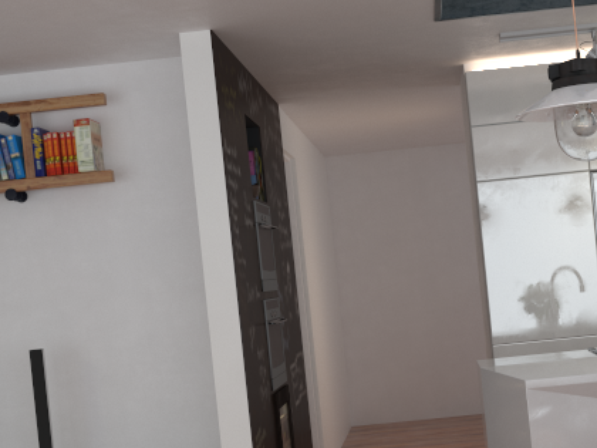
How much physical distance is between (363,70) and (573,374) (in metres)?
2.62

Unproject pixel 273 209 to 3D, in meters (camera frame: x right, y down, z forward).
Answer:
(-0.14, -0.08, 7.24)

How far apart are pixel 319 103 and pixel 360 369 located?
13.3 feet

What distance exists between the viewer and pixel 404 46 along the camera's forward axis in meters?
6.45

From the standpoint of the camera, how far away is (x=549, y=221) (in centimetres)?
695

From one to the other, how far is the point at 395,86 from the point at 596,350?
8.53 feet

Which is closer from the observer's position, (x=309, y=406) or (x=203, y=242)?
(x=203, y=242)

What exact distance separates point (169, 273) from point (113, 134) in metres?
0.73

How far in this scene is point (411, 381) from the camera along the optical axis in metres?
11.6

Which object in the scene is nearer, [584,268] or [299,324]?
[584,268]

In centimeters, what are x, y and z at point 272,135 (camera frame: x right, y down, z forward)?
(-15, -52, 756)

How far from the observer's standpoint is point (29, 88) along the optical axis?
20.6 feet

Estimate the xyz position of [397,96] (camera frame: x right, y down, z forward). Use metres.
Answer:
(0.64, -0.83, 8.20)

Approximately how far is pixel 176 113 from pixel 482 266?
2070 millimetres

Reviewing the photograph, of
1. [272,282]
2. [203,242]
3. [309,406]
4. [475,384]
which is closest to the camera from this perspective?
[203,242]

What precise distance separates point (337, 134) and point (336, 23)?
4.29 metres

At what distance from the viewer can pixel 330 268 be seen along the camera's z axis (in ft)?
36.3

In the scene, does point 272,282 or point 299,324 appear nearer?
point 272,282

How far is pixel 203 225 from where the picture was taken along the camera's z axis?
18.4 ft

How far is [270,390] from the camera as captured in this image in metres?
6.30

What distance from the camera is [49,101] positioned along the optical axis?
6112 mm

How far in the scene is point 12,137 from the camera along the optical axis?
20.1ft

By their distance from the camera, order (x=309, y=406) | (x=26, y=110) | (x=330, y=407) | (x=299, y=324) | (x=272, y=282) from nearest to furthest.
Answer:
(x=26, y=110), (x=272, y=282), (x=299, y=324), (x=309, y=406), (x=330, y=407)
